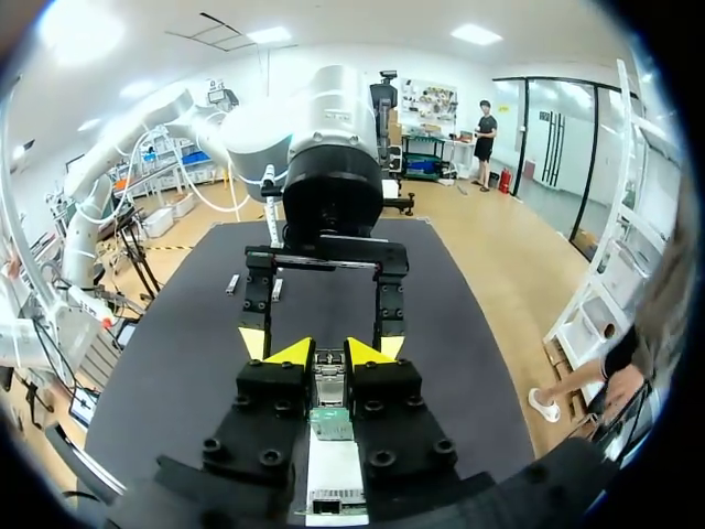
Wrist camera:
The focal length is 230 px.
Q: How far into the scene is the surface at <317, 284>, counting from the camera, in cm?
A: 44.4
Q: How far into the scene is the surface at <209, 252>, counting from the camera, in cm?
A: 54.6
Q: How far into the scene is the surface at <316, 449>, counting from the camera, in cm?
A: 19.4
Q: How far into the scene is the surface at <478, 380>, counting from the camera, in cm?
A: 25.3
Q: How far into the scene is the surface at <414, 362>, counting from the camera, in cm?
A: 29.7
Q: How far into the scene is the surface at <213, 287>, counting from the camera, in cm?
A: 43.9
